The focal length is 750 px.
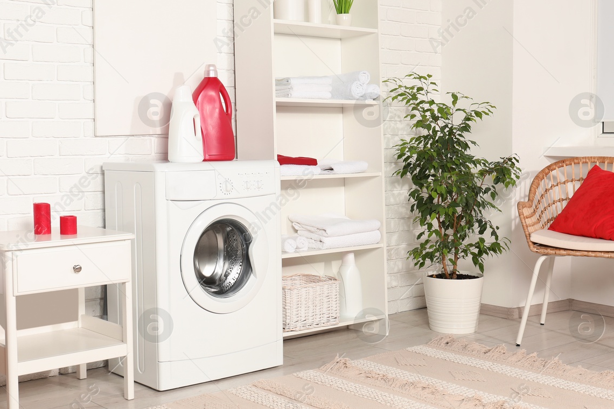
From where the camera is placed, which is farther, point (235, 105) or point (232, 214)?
point (235, 105)

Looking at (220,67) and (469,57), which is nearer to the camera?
(220,67)

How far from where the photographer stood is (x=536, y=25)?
3997 mm

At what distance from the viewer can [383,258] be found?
3620 millimetres

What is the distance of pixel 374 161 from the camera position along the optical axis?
144 inches

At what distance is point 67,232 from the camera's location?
260cm

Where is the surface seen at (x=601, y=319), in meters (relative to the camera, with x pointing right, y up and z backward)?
(1.54, -0.60, -4.02)

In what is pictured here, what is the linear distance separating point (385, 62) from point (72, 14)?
5.64 ft

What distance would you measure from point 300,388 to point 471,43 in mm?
2246

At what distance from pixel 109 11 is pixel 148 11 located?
7.4 inches

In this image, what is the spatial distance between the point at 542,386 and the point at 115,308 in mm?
1679

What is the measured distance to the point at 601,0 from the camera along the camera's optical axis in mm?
4182

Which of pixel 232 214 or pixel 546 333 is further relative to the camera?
pixel 546 333

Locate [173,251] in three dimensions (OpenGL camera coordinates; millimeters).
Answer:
(-491, -173, -2733)

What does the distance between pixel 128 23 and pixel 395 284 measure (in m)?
2.00

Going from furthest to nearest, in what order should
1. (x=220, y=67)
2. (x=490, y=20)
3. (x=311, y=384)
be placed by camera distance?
(x=490, y=20) > (x=220, y=67) > (x=311, y=384)

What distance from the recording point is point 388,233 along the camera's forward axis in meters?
4.09

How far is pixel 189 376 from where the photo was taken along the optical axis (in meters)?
2.81

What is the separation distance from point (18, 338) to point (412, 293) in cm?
222

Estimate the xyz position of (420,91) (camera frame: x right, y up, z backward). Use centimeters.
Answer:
(56, 56, -379)

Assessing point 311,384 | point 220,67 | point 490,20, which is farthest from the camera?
point 490,20

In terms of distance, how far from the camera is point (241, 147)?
3.39 metres

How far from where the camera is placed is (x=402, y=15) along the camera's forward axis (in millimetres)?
4118
